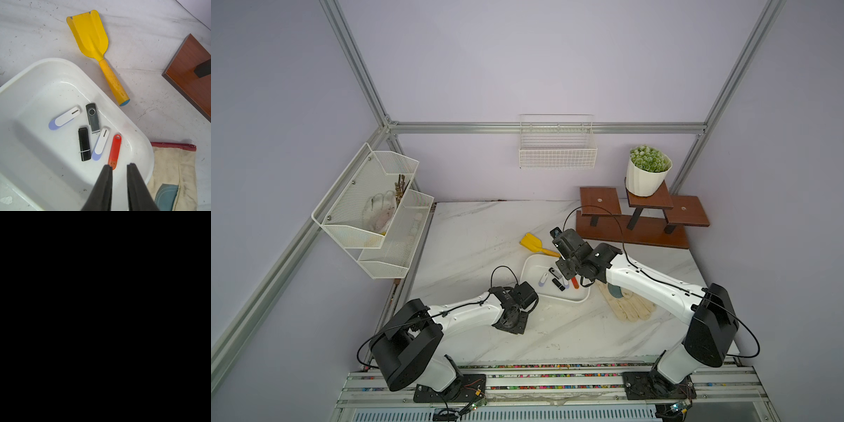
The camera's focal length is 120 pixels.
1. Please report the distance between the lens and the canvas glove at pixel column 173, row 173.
252 millimeters
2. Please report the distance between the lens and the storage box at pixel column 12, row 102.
223 millimeters
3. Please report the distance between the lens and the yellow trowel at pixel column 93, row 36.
261 millimeters
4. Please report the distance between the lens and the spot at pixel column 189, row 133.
281 millimeters
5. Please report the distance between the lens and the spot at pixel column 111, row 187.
84 millimeters
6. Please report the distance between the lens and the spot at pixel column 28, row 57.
246 millimeters
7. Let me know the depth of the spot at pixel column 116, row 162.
240 millimeters
